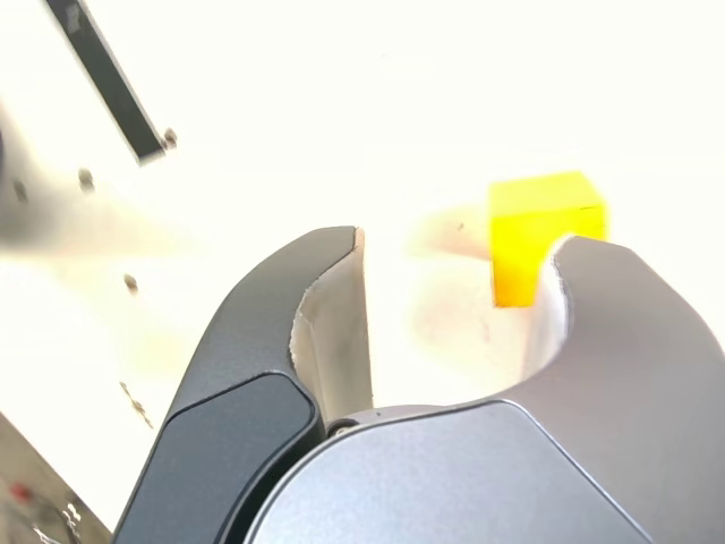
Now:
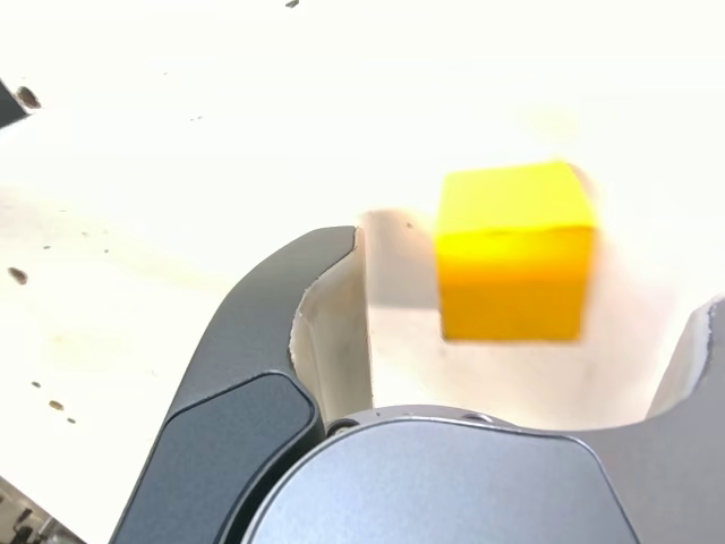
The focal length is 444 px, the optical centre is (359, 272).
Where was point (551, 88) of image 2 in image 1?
[566, 120]
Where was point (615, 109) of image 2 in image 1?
[614, 133]
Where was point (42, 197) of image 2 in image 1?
[164, 215]
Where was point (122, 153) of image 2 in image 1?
[236, 177]
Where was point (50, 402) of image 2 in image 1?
[132, 404]
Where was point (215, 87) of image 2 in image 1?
[315, 126]
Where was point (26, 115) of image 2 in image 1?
[165, 154]
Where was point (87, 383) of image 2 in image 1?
[170, 383]
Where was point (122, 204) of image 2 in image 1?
[229, 218]
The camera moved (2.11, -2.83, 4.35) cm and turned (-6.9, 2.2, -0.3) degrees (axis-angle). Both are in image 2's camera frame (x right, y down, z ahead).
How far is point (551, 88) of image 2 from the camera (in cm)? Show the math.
Same point in image 1: (566, 120)
Lens distortion: small
With the camera's turn undone = (566, 120) rotated by (6.9, -2.2, 0.3) degrees = (556, 62)
Parallax in y = 62 − 88 = -26 px
Pixels from centre = 62 − 272 = -210 px
Depth = (focal length × move down − pixels from centre × move ahead) ÷ parallax = (444 × (-2.83) − (-210) × 4.35) ÷ (-26) = (-1256.52 − (-913.5)) ÷ (-26) = -343.02 ÷ (-26) = 13.2 cm
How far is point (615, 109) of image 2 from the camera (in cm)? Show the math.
Same point in image 1: (614, 133)
Lens distortion: small
With the camera's turn undone = (614, 133) rotated by (6.9, -2.2, 0.3) degrees = (604, 77)
Parallax in y = 77 − 109 = -32 px
Pixels from centre = 77 − 272 = -195 px
Depth = (focal length × move down − pixels from centre × move ahead) ÷ parallax = (444 × (-2.83) − (-195) × 4.35) ÷ (-32) = (-1256.52 − (-848.25)) ÷ (-32) = -408.27 ÷ (-32) = 12.8 cm
